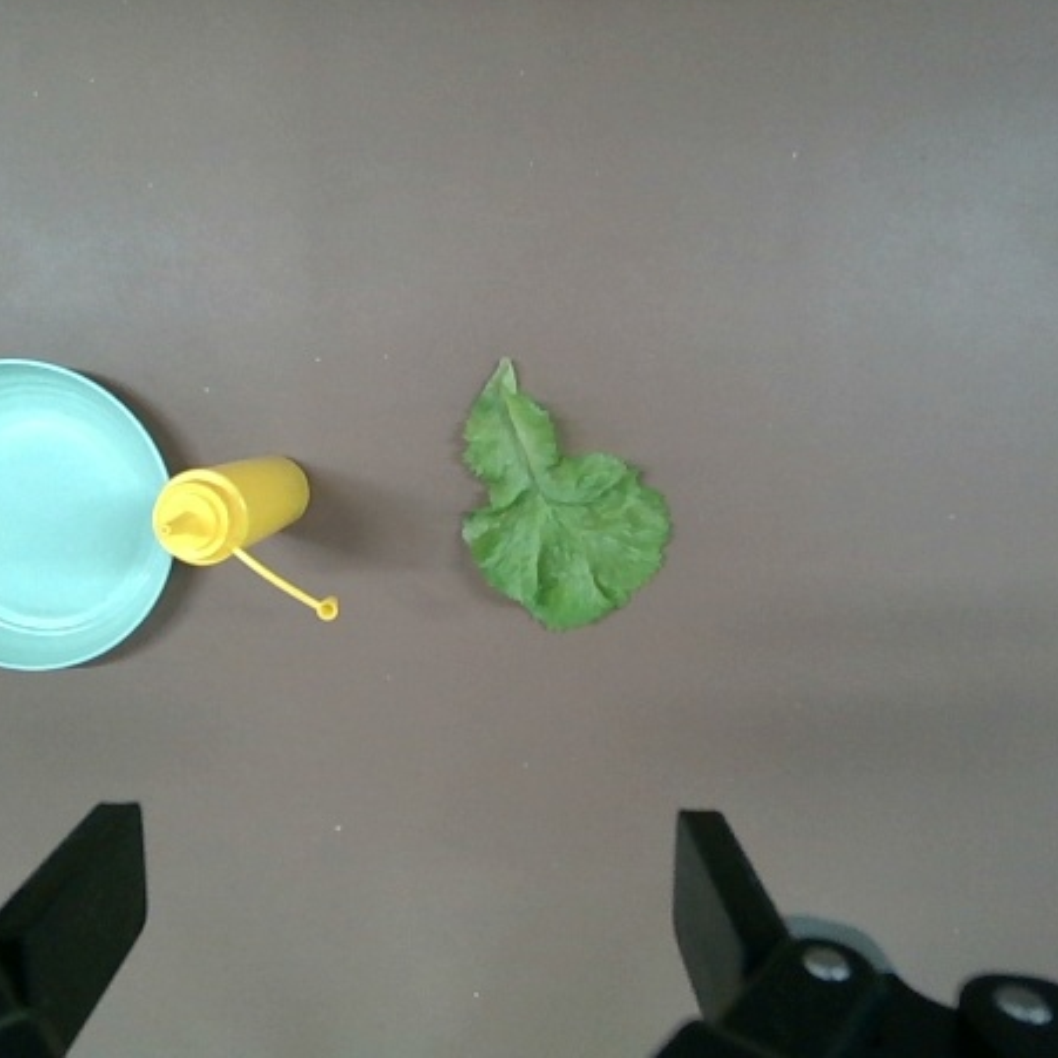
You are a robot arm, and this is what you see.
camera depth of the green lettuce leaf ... 22.5 inches
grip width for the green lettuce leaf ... 4.0 inches
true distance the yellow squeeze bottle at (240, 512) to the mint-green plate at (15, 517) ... 9.2 inches
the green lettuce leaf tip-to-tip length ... 5.7 inches
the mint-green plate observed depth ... 23.2 inches
